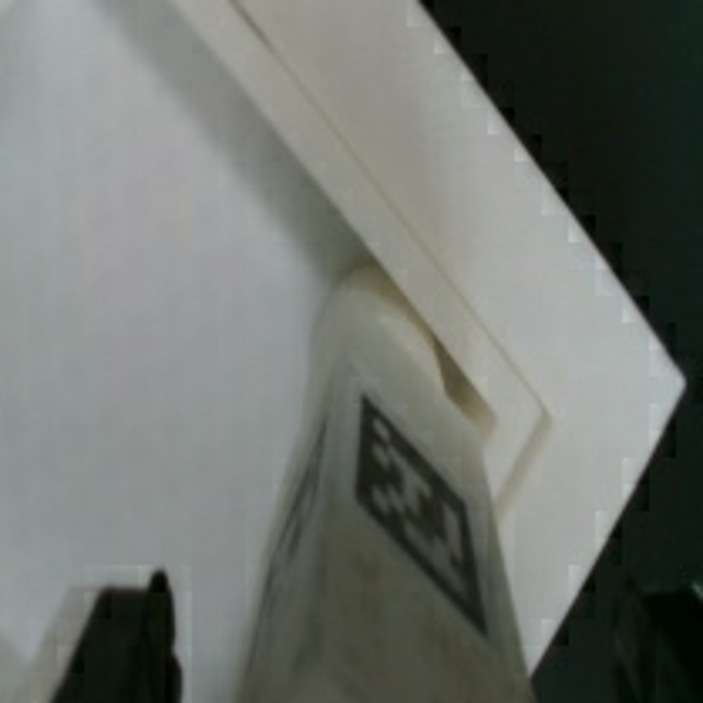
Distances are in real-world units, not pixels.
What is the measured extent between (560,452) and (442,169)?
4.3 centimetres

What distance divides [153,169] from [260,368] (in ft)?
0.127

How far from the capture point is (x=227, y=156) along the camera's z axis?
5.21 inches

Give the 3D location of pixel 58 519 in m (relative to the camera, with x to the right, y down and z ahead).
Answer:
(-0.083, 0.027, 0.152)

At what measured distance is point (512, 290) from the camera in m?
0.108

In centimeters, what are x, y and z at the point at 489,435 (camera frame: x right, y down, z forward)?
(3.0, 1.0, 11.3)

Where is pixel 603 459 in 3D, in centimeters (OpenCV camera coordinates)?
(5.4, 1.3, 11.3)

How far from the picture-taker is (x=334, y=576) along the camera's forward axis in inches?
2.21

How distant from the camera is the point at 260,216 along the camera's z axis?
0.135 metres

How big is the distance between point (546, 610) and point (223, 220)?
93 millimetres

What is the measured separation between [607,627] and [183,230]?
0.133 meters

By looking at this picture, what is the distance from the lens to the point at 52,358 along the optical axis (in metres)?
0.144

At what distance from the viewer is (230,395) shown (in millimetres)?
143

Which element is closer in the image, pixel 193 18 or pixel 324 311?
pixel 193 18

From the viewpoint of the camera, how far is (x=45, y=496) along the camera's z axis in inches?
5.94

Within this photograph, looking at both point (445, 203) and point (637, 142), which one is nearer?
point (445, 203)

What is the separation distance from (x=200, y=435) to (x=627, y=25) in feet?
0.400

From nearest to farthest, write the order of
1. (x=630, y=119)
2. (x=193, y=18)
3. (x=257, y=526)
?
1. (x=193, y=18)
2. (x=630, y=119)
3. (x=257, y=526)

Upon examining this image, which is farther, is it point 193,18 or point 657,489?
point 657,489

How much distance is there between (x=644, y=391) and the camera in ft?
0.363

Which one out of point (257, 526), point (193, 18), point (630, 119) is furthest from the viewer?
point (257, 526)

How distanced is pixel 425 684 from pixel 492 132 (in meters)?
0.067

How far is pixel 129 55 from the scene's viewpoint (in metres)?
0.129
